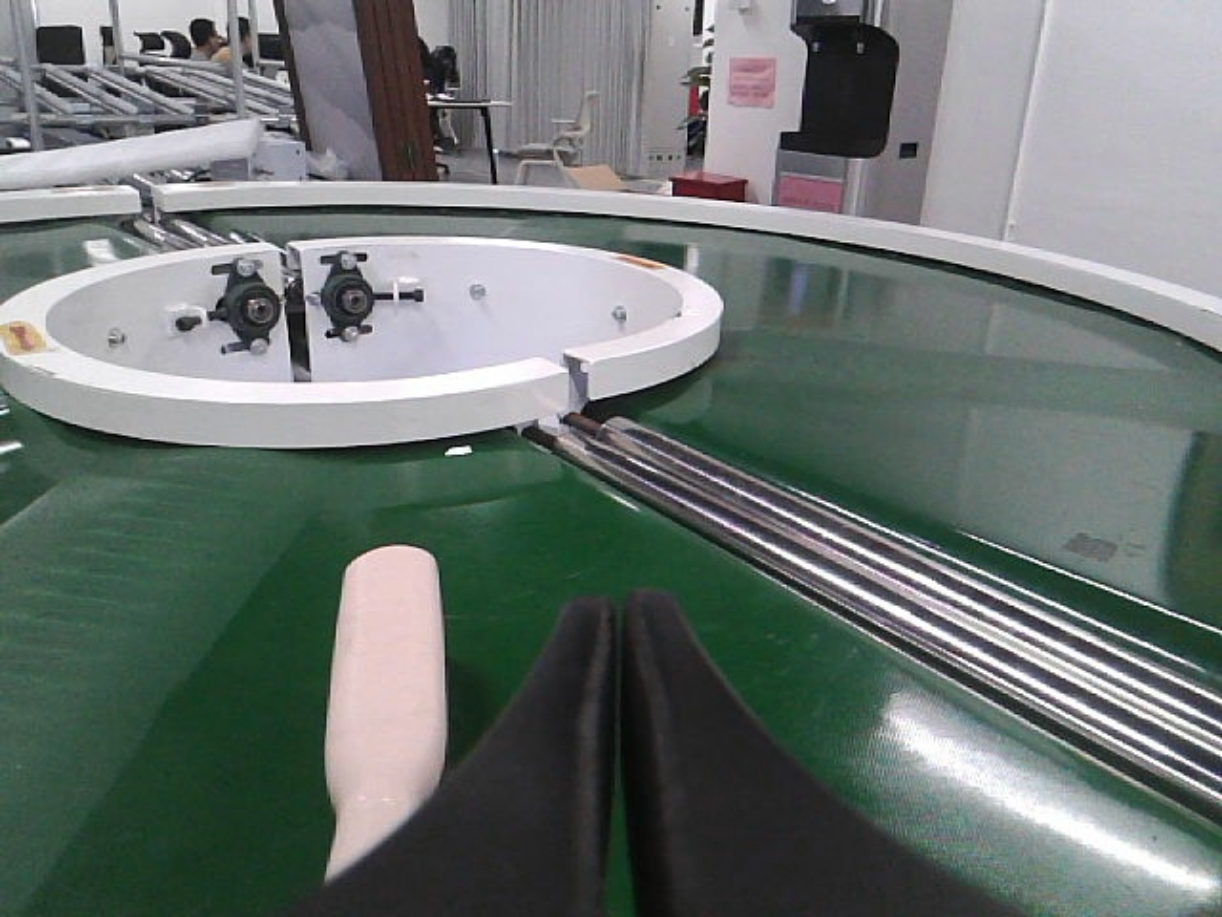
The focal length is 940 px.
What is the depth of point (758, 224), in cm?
155.4
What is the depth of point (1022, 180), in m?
3.447
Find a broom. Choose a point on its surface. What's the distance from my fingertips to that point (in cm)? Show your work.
Where the fingertips would meet: at (611, 661), depth ≈ 12.0 cm
Broom: at (386, 698), depth ≈ 30.2 cm
Forward = object depth − fingertip depth = 30.2 − 12.0 = 18.2 cm
Right of the fingertips ≈ -7.2 cm
Down from the fingertips ≈ 5.7 cm
Straight-line distance = √(forward² + right² + down²) = √(18.2² + (-7.2)² + 5.7²) = 20.4 cm
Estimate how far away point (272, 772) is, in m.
0.347
